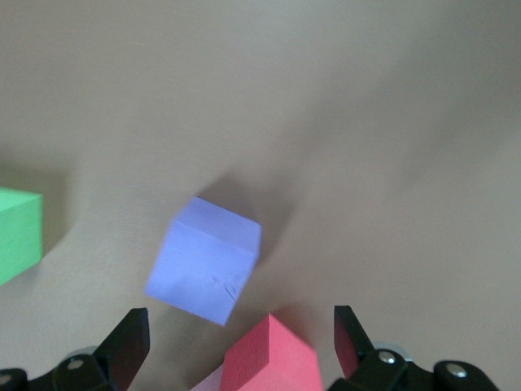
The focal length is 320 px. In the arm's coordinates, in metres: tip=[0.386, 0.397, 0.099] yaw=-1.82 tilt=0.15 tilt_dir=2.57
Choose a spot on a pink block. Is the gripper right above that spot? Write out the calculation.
Pink block: pixel (270, 360)
Spot straight below the gripper: (248, 268)
Offset right in the image ≈ 0.015 m
Offset up in the image ≈ -0.074 m
Image right, in the arm's axes = (cos(yaw), sin(yaw)) = (cos(-1.82), sin(-1.82)) = (-0.247, -0.969)
Image up, in the arm's axes = (-sin(yaw), cos(yaw)) = (0.969, -0.247)
Move = offset right × image right + offset up × image up = 0.015 × (-0.247, -0.969) + (-0.074) × (0.969, -0.247) = (-0.075, 0.004) m
New position = tip + move = (0.386, 0.397) + (-0.075, 0.004) = (0.311, 0.401) m
Distance to move = √((-0.075)² + 0.004²) = 0.075 m
Lined up (within 0.02 m)? 0.075 ≥ 0.02, so no
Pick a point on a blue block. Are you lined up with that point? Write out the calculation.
Blue block: pixel (208, 252)
Spot straight below the gripper: (248, 268)
Offset right in the image ≈ -0.026 m
Offset up in the image ≈ 0.011 m
Image right, in the arm's axes = (cos(yaw), sin(yaw)) = (cos(-1.82), sin(-1.82)) = (-0.247, -0.969)
Image up, in the arm's axes = (-sin(yaw), cos(yaw)) = (0.969, -0.247)
Move = offset right × image right + offset up × image up = -0.026 × (-0.247, -0.969) + 0.011 × (0.969, -0.247) = (0.017, 0.022) m
New position = tip + move = (0.386, 0.397) + (0.017, 0.022) = (0.403, 0.419) m
Distance to move = √(0.017² + 0.022²) = 0.028 m
Lined up (within 0.02 m)? 0.028 ≥ 0.02, so no
